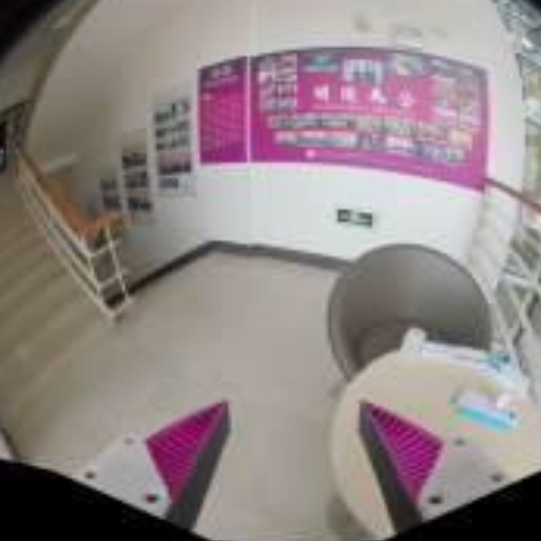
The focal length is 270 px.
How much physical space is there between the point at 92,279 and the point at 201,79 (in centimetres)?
221.7

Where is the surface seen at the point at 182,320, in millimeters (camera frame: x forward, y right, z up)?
(2142, -724, -392)

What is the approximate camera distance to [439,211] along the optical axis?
78.13 inches

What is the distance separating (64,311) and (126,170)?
2.339 meters

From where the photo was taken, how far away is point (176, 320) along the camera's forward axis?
7.047 ft

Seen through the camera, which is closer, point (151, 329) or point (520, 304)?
point (520, 304)

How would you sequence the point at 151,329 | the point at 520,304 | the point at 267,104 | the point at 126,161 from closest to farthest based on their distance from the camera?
the point at 520,304, the point at 151,329, the point at 267,104, the point at 126,161

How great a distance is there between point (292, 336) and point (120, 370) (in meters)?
1.290

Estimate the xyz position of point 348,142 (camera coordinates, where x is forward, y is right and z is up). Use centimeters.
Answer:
(210.6, 63.7, 112.3)

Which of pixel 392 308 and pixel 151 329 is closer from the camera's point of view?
pixel 392 308

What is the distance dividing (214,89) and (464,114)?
2318 millimetres

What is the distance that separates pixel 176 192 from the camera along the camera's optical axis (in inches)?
123.28

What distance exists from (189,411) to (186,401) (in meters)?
0.075

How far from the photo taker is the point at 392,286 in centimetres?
123.7

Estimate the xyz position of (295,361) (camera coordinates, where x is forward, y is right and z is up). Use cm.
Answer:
(168.5, 15.5, -57.8)

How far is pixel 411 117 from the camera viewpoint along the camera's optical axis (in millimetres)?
1745

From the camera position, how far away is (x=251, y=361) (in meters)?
1.715

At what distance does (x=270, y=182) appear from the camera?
2617 millimetres

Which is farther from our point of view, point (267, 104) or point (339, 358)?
point (267, 104)

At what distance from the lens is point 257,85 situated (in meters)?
2.157

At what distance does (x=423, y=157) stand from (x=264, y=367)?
203.2cm

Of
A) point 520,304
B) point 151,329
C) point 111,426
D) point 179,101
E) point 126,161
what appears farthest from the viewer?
point 126,161

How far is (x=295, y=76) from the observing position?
1.989 metres
